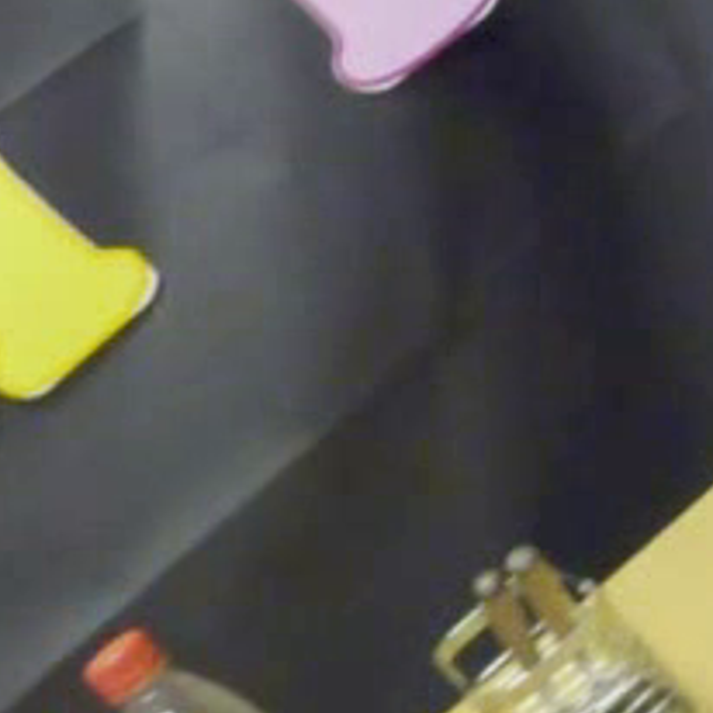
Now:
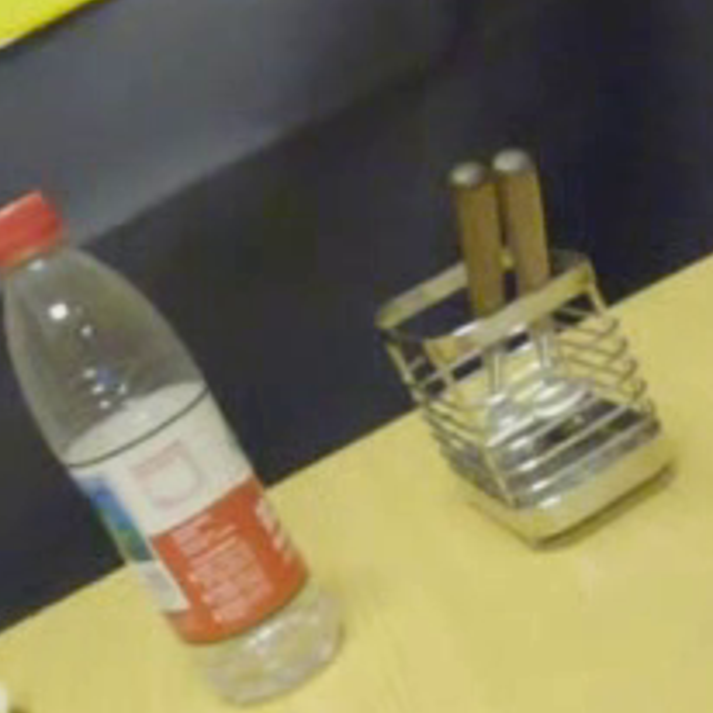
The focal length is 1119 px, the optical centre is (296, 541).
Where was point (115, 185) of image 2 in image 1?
[178, 515]
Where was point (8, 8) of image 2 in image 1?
[42, 354]
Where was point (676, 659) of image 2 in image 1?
out of view
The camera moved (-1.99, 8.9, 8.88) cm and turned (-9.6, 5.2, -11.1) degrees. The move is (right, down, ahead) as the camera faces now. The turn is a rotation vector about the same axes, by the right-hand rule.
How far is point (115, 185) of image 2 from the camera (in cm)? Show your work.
Same point in image 1: (178, 515)
Lens distortion: too large to triangulate
Depth by eye ≈ 72.5 cm
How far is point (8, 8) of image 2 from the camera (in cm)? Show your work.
Same point in image 1: (42, 354)
Lens distortion: too large to triangulate
Depth by eye ≈ 67.2 cm
